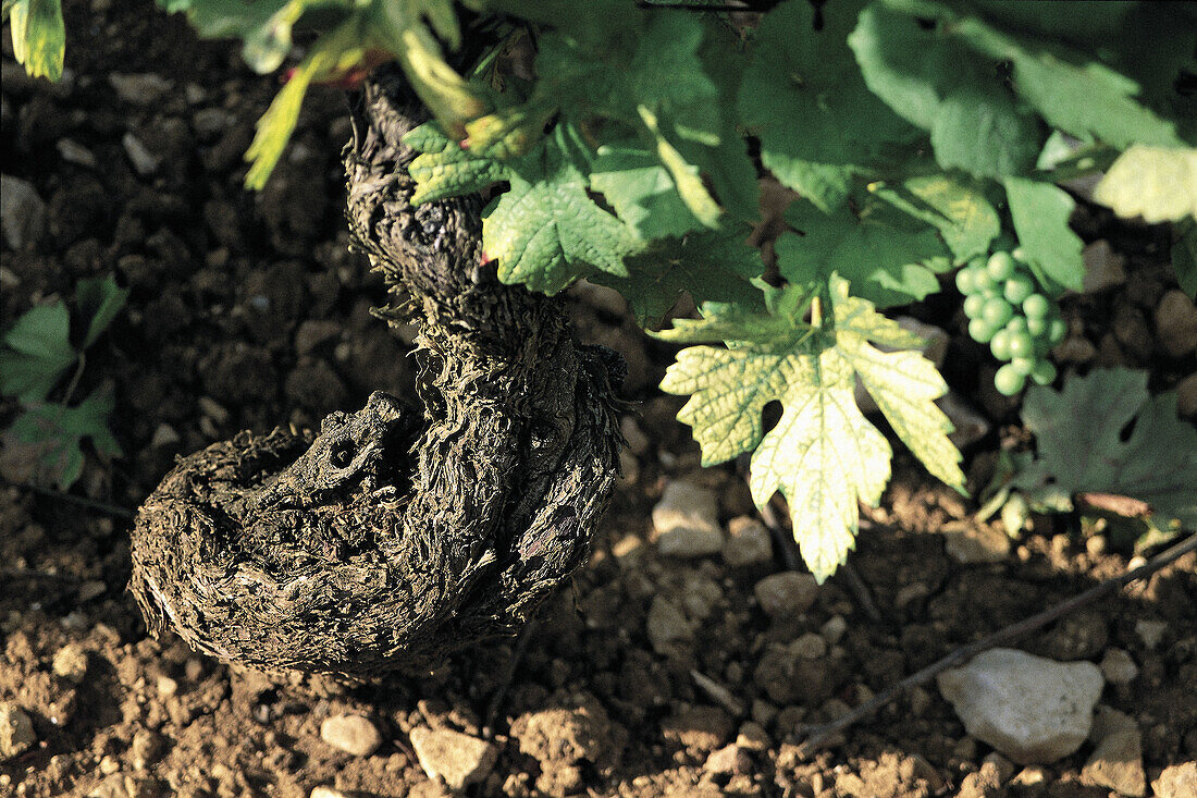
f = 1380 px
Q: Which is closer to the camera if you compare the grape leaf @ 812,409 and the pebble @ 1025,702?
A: The grape leaf
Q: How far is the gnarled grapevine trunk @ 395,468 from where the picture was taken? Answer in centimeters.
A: Approx. 62.6 cm
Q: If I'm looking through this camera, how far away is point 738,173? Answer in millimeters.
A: Approx. 460 mm
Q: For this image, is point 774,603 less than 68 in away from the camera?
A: Yes
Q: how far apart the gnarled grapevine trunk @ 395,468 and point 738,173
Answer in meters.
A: Approx. 0.241 m
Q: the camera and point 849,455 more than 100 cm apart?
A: No
